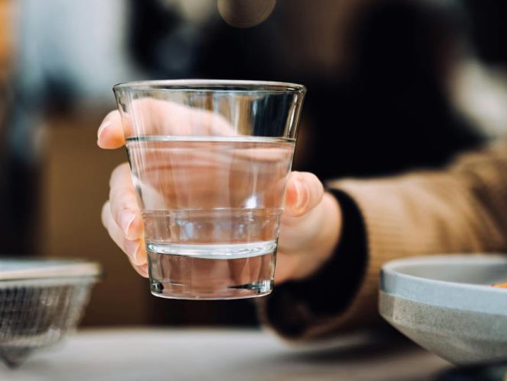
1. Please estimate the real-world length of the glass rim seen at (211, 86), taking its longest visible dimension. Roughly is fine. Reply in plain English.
At its longest, the glass rim seen at (211, 86) measures roughly 8 cm.
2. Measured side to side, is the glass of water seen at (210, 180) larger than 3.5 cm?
Yes.
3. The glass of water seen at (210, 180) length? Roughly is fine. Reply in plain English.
In real life, the glass of water seen at (210, 180) is about 10 cm long.
